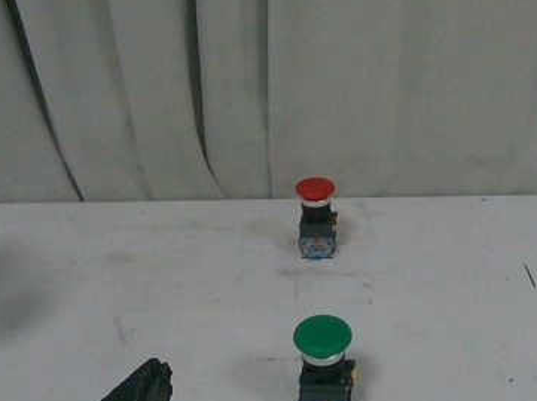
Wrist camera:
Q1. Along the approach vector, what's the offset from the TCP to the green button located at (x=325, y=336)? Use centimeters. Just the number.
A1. 22.1

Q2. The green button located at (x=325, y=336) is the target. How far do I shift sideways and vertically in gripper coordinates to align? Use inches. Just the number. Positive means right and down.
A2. (-0.7, 7.2)

